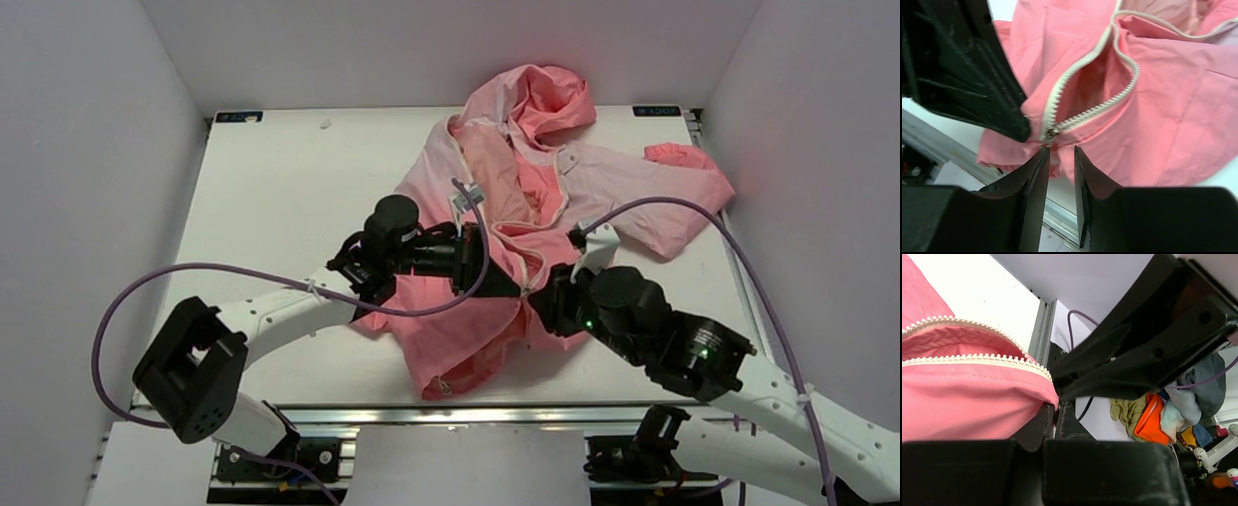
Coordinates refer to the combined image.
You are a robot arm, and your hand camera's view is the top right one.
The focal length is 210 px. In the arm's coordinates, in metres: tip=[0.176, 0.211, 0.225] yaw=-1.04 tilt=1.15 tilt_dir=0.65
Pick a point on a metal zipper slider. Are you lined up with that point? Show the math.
Metal zipper slider: at (1050, 131)
Where the gripper would land, going straight down: (1065, 153)
Gap right in the image ≈ -0.005 m
Gap up in the image ≈ 0.012 m
Image right, in the arm's axes = (cos(yaw), sin(yaw)) = (cos(-1.04), sin(-1.04)) = (0.506, -0.862)
Image up, in the arm's axes = (-sin(yaw), cos(yaw)) = (0.862, 0.506)
Move = gap right × image right + gap up × image up = -0.005 × (0.506, -0.862) + 0.012 × (0.862, 0.506) = (0.008, 0.010) m
Goal = tip + move = (0.176, 0.211) + (0.008, 0.010) = (0.184, 0.221) m
Length of the move = √(0.008² + 0.010²) = 0.013 m
Lined up (within 0.02 m)? 0.013 < 0.02, so yes
